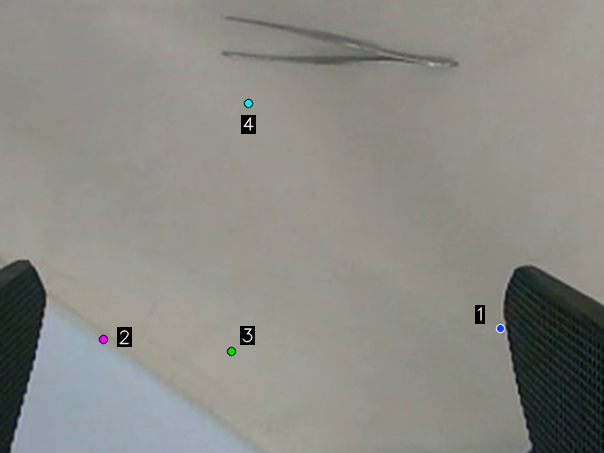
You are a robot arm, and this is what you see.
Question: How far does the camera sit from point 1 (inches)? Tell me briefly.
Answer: 16.2 inches, roughly.

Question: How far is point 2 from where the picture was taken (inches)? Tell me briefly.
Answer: Close to 16.4 inches.

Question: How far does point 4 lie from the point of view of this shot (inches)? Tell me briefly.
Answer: Estimated at 14.4 inches.

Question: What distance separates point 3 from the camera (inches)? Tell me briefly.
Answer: The camera is 16.4 inches from point 3.

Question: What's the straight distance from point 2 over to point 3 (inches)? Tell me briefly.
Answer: Somewhere around 2.6 inches.

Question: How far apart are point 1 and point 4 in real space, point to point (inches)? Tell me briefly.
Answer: 6.6 inches

